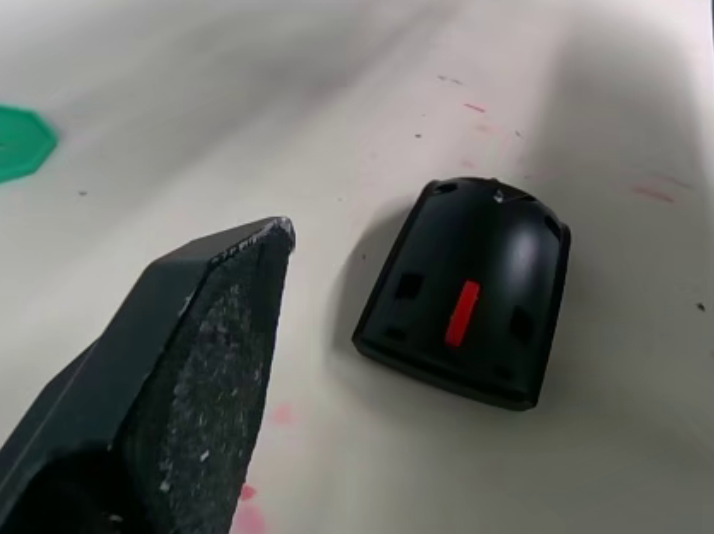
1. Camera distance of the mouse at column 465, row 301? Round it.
0.20 m from the camera.
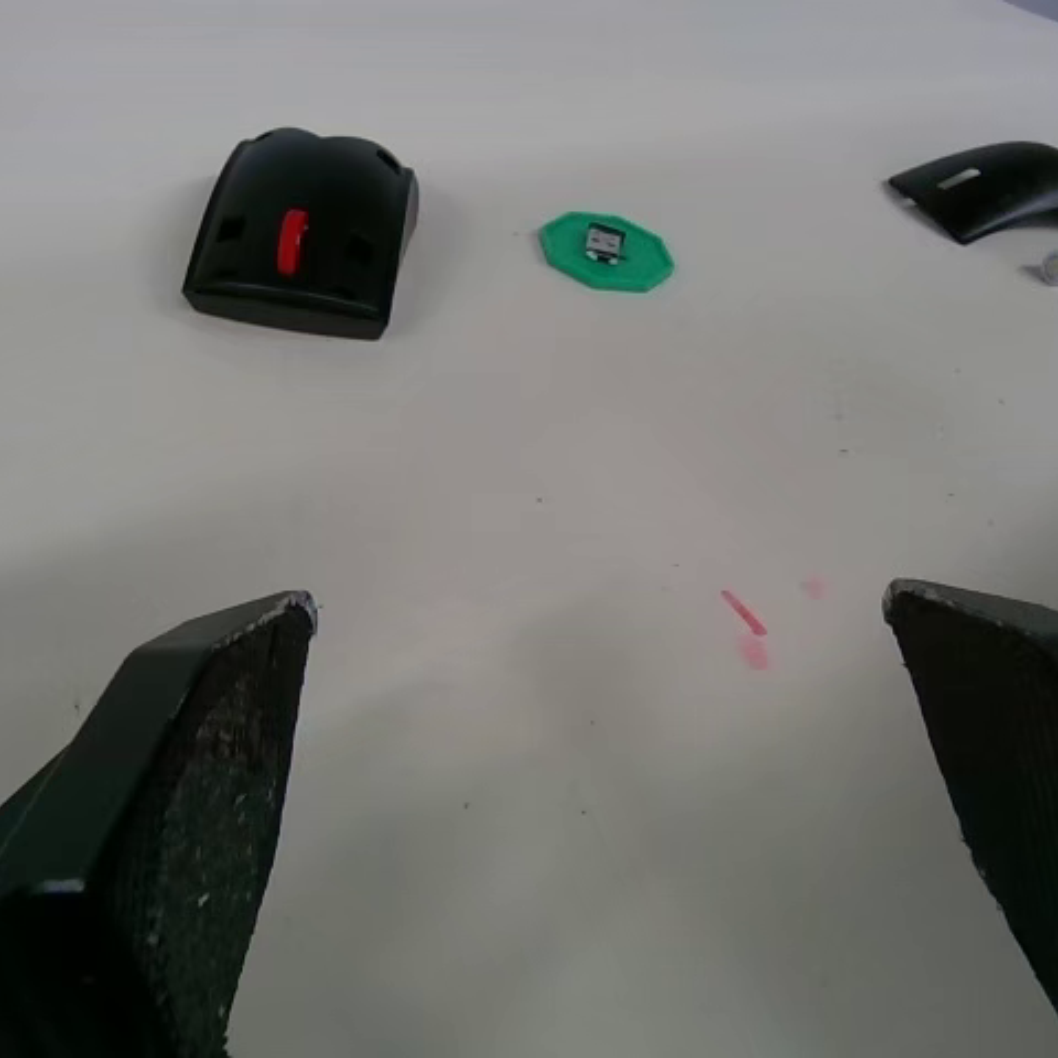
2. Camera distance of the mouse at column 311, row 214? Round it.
0.25 m from the camera.
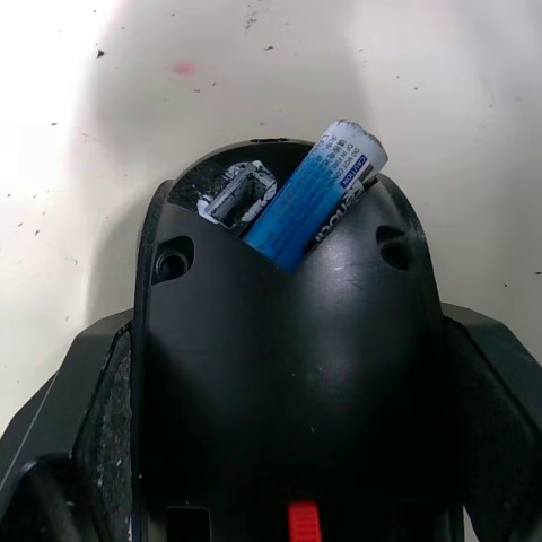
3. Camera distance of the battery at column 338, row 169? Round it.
0.09 m from the camera.
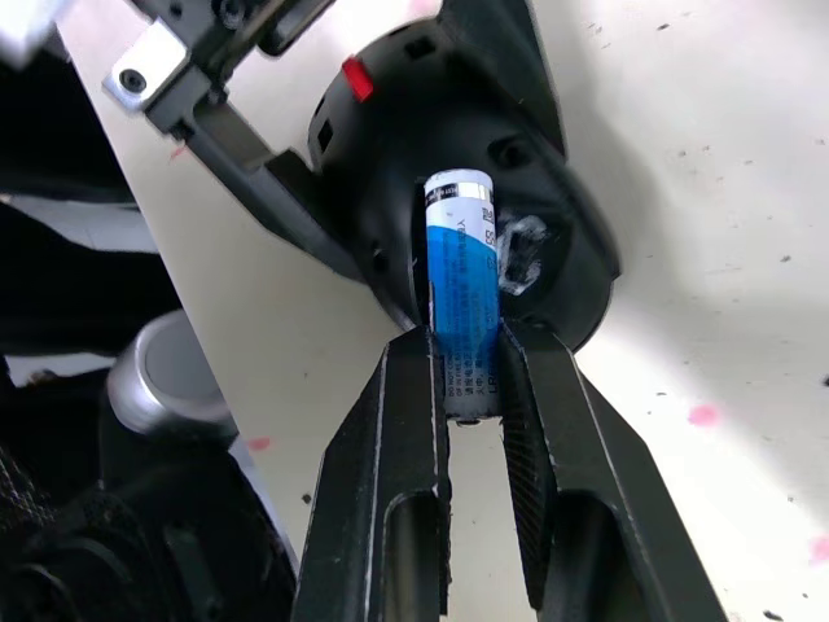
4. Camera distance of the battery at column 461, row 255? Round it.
0.10 m from the camera.
